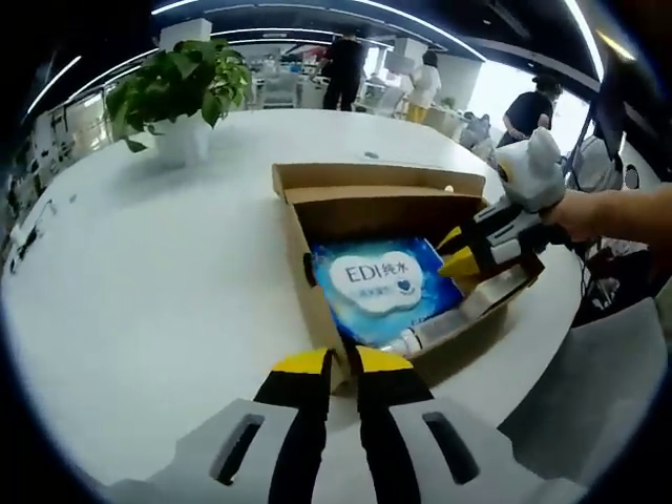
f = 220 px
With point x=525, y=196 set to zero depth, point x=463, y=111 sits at three hundred forty-eight centimetres.
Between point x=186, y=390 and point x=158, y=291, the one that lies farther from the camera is point x=158, y=291.
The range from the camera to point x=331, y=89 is two hundred twenty-five centimetres.
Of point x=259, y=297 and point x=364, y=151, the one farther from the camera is point x=364, y=151.
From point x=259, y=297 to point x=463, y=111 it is five hundred thirty-five centimetres.
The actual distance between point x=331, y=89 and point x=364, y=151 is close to two hundred forty-four centimetres.
